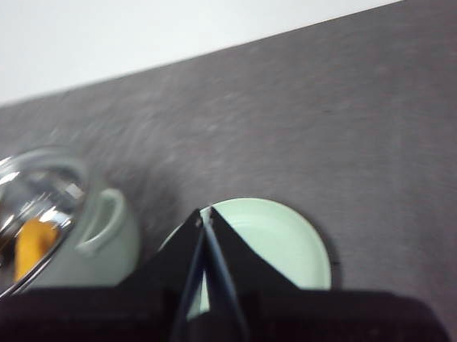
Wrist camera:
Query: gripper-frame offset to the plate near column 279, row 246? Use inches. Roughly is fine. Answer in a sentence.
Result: The fingertips will meet the plate near column 279, row 246 after a gripper-frame move of 3in right, 7in down and 9in forward.
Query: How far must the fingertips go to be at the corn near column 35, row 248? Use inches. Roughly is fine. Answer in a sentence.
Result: From the fingertips, the distance to the corn near column 35, row 248 comes to 15in.
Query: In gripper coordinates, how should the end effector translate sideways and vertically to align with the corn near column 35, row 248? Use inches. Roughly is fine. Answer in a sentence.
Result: The in-plane displacement from the gripper axis to the corn near column 35, row 248 amounts to 8in left and 8in down.
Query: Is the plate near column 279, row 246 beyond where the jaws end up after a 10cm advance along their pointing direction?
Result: Yep
